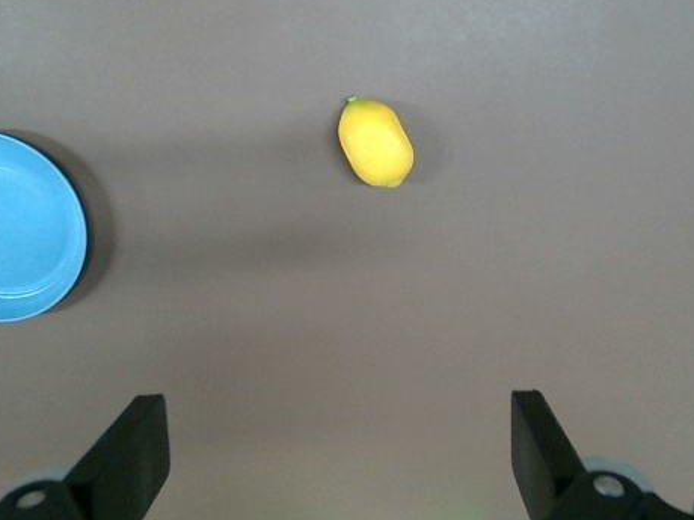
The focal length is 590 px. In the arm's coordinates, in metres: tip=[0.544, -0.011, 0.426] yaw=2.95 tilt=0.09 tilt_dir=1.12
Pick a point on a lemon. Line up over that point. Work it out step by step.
Lemon: pixel (377, 146)
Where the gripper would land: (373, 168)
Offset right in the image ~ 0.004 m
Offset up in the image ~ 0.019 m
Image right, in the arm's axes = (cos(yaw), sin(yaw)) = (cos(2.95), sin(2.95)) = (-0.982, 0.190)
Image up, in the arm's axes = (-sin(yaw), cos(yaw)) = (-0.190, -0.982)
Move = offset right * image right + offset up * image up = 0.004 * (-0.982, 0.190) + 0.019 * (-0.190, -0.982) = (-0.008, -0.018) m
Target = tip + move = (0.544, -0.011) + (-0.008, -0.018) = (0.536, -0.029) m
Distance to move = sqrt((-0.008)**2 + (-0.018)**2) = 0.01970 m
Lined up already (within 0.02 m)? 0.01970 < 0.02, so yes
